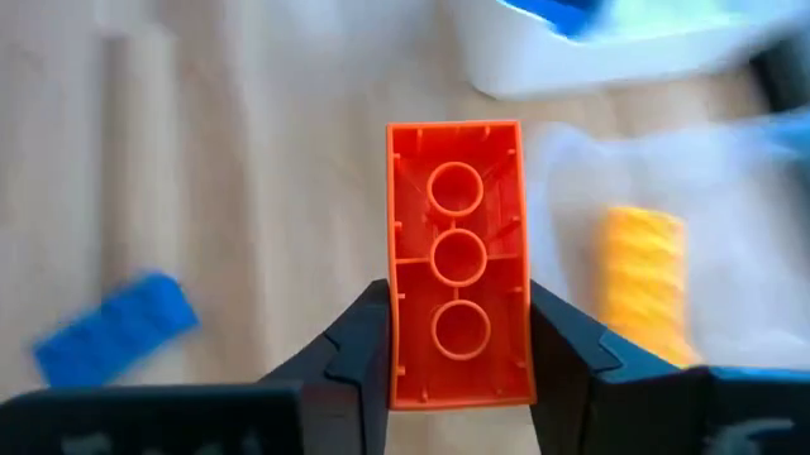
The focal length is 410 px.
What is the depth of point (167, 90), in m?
0.25
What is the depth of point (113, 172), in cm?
23.3
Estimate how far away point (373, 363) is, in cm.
7.2
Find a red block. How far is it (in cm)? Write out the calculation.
Position in the image: (454, 253)
Edges: (456, 121), (463, 407)
Span in pixels = √((463 - 456)² + (407 - 121)²) = 286 px
Real span ≈ 6.2 cm
Depth = focal length × real span / span in pixels = 410 × 6.2 / 286 = 8.9 cm
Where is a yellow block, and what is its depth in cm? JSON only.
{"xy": [646, 285], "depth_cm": 20.5}
